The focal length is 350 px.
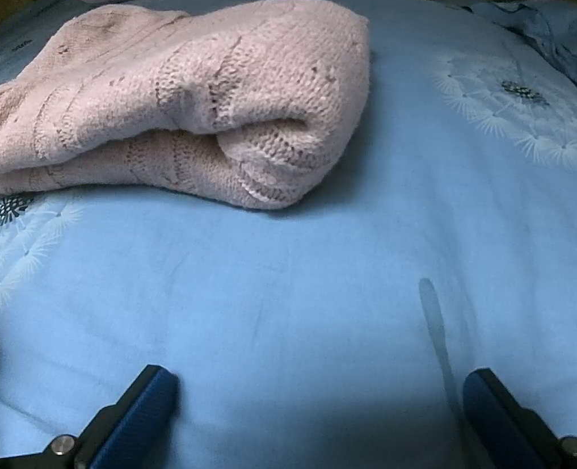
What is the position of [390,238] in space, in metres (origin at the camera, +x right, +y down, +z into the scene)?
(0.042, 0.001, 0.140)

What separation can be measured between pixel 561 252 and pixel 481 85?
7.13 inches

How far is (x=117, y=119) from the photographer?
0.118 metres

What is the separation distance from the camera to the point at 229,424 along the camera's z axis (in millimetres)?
95

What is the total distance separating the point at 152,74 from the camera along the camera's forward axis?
0.368ft

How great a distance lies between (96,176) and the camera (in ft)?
0.500

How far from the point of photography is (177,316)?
121 mm

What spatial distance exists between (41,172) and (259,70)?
0.131 metres

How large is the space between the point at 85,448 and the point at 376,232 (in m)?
0.128

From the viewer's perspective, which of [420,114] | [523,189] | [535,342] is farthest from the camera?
[420,114]

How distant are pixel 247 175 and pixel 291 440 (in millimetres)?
96

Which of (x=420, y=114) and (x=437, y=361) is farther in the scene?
(x=420, y=114)

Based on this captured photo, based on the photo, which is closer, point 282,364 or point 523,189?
point 282,364

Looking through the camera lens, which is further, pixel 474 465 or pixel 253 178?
pixel 253 178

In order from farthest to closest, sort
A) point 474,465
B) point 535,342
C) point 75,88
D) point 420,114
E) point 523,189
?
1. point 420,114
2. point 523,189
3. point 75,88
4. point 535,342
5. point 474,465

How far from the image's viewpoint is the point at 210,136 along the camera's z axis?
5.47 inches

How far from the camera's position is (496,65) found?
0.286 meters

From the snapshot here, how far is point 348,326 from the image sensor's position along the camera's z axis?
0.115m

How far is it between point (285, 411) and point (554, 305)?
0.382ft

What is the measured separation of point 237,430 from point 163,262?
7.4 cm

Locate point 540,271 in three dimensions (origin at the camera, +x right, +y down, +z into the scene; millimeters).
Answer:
(111, 13, 124)

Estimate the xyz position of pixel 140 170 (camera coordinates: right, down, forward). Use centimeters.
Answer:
(-6.8, -3.0, 14.8)

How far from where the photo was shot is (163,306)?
0.406 ft
